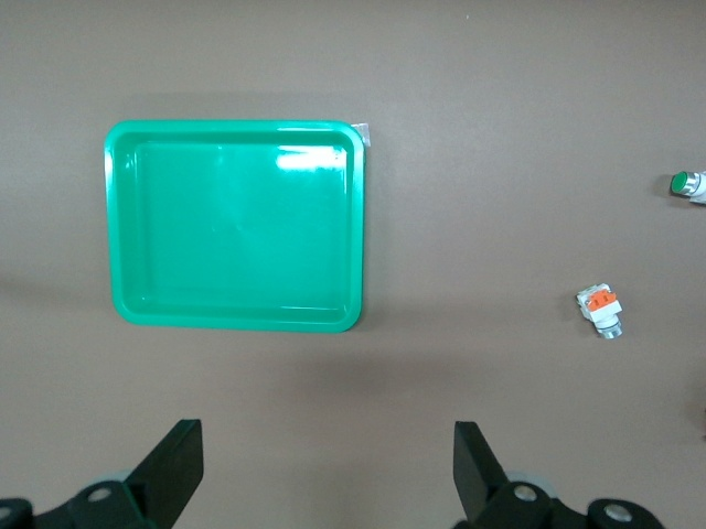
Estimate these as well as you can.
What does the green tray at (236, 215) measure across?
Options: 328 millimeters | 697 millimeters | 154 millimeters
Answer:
328 millimeters
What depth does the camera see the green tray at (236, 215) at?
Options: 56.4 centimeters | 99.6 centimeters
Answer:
56.4 centimeters
